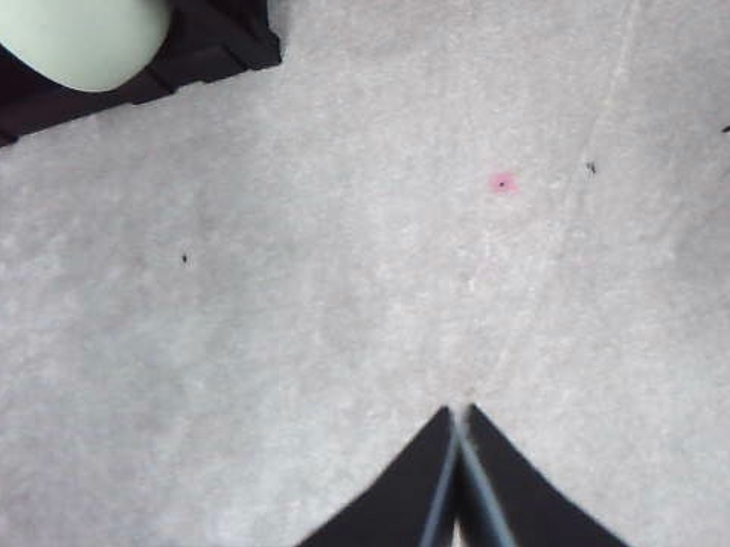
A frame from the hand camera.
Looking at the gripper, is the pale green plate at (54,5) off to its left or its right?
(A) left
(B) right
A
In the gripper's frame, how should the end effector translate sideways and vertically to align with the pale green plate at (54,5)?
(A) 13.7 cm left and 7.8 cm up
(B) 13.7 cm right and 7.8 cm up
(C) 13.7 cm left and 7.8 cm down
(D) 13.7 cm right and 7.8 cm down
A
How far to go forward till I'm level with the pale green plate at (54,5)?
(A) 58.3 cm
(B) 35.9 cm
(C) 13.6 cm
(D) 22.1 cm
C
